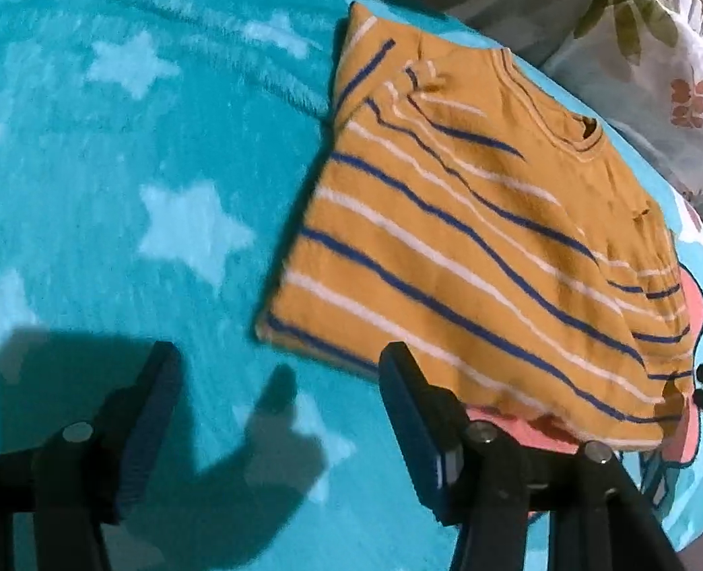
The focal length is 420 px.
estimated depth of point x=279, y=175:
21cm.
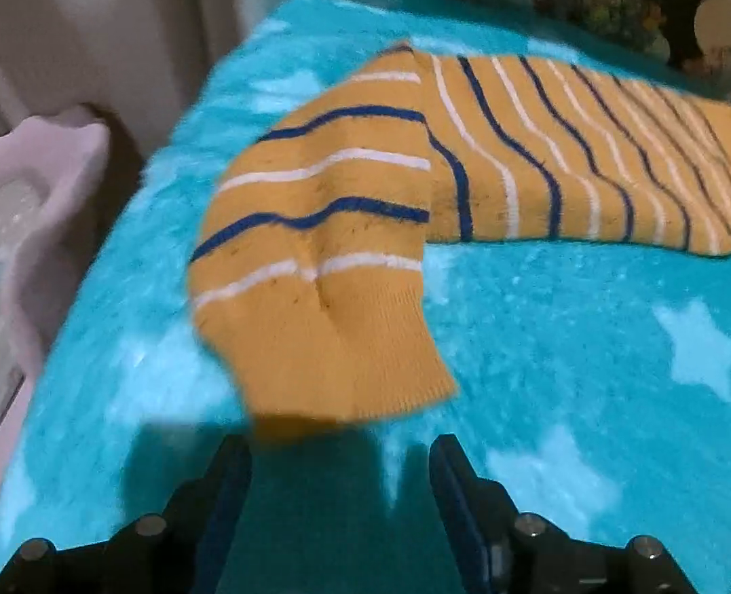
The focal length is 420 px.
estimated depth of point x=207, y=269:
14cm.
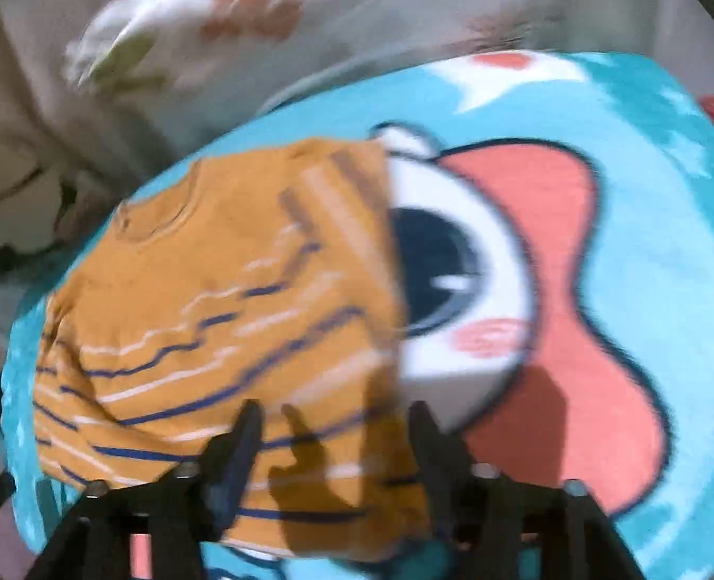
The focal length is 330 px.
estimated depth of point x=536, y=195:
19cm.
